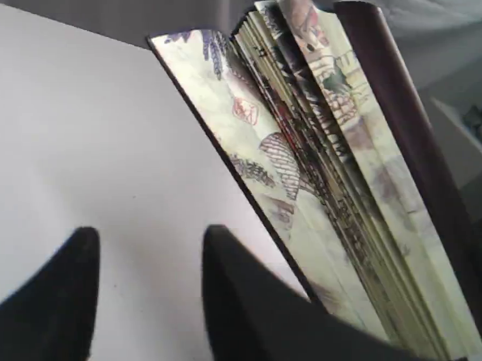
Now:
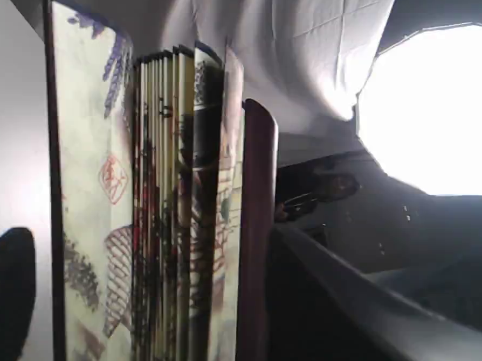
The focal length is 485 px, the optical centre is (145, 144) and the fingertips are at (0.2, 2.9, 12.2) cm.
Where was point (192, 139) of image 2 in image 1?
[283, 57]
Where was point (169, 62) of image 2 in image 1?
[247, 22]
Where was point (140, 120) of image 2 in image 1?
[253, 69]
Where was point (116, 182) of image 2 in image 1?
[249, 112]
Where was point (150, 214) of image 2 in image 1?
[289, 120]
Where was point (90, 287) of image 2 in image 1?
[262, 174]
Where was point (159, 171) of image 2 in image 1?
[279, 91]
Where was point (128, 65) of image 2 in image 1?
[221, 42]
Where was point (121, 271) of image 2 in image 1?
[282, 160]
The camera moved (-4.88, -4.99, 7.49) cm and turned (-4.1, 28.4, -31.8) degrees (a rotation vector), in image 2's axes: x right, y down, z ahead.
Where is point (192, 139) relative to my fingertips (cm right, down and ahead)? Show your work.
Same point in image 1: (283, 57)
Lens distortion: small
Without the rotation = (283, 57) rotated by (4.1, -28.4, 31.8) degrees = (84, 45)
Shift in x = 84 - 192 = -108 px
Pixels from centre = 84 - 145 = -61 px
Depth = (focal length × move right - pixels from centre × move ahead) / shift = (485 × (-4.88) - (-61) × 7.49) / (-108) = (-2366.8 - (-456.89)) / (-108) = -1909.91 / (-108) = 17.7 cm
Right of the camera = (x - centre x) × depth / focal length = (192 - 145) × 17.7 / 485 = 1.7 cm
Down from the camera = (y - centre y) × depth / focal length = (139 - 144) × 17.7 / 485 = -0.2 cm
From the fingertips = (right, down, depth) - fingertips = (1.7, -0.2, 17.7) - (0.2, 2.9, 12.2) = (1.5, -3.1, 5.5) cm
If I closed now, would that point be between the fingertips? no
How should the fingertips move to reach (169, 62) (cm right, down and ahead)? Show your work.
Same point in image 1: (247, 22)
Lens distortion: small
Without the rotation = (247, 22) rotated by (4.1, -28.4, 31.8) degrees = (74, -6)
Shift in x = 74 - 169 = -95 px
Pixels from centre = 74 - 145 = -71 px
Depth = (focal length × move right - pixels from centre × move ahead) / shift = (485 × (-4.88) - (-71) × 7.49) / (-95) = (-2366.8 - (-531.79)) / (-95) = -1835.01 / (-95) = 19.3 cm
Right of the camera = (x - centre x) × depth / focal length = (169 - 145) × 19.3 / 485 = 1.0 cm
Down from the camera = (y - centre y) × depth / focal length = (62 - 144) × 19.3 / 485 = -3.3 cm
From the fingertips = (right, down, depth) - fingertips = (1.0, -3.3, 19.3) - (0.2, 2.9, 12.2) = (0.8, -6.2, 7.1) cm
If I closed now, would that point be between the fingertips? no
